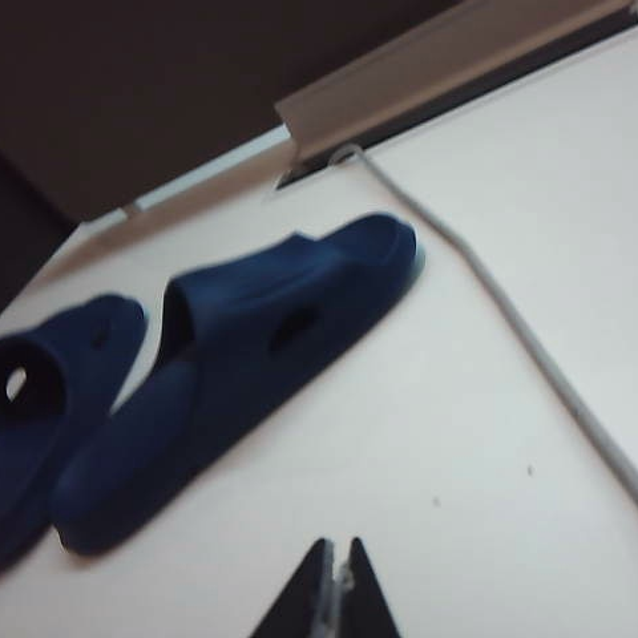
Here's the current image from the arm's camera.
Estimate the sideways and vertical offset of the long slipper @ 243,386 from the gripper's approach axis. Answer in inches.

You'd move 3.2 inches left and 5.2 inches down.

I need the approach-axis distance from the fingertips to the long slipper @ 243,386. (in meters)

0.209 meters in the pointing direction.

